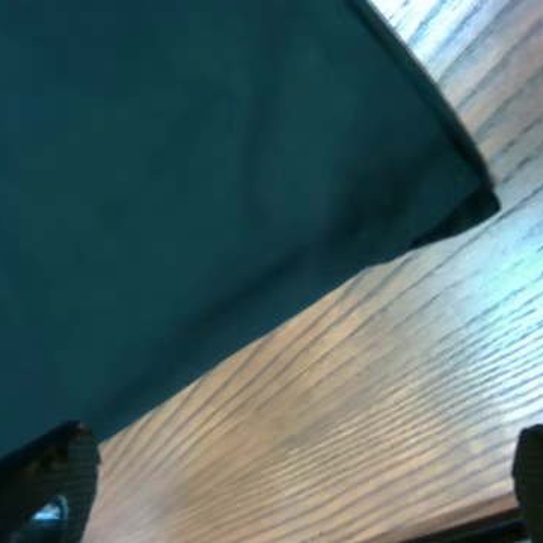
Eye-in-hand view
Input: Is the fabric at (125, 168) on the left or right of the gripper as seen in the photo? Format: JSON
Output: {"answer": "left"}
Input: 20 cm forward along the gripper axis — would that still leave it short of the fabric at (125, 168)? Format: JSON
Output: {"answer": false}
